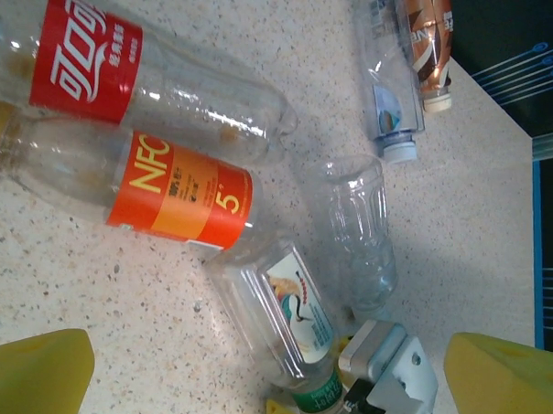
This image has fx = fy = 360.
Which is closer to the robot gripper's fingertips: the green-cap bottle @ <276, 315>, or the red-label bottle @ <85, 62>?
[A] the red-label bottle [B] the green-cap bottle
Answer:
B
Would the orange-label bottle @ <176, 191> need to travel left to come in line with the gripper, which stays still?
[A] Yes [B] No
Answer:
B
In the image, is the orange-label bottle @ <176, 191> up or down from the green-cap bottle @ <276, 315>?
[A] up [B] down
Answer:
A
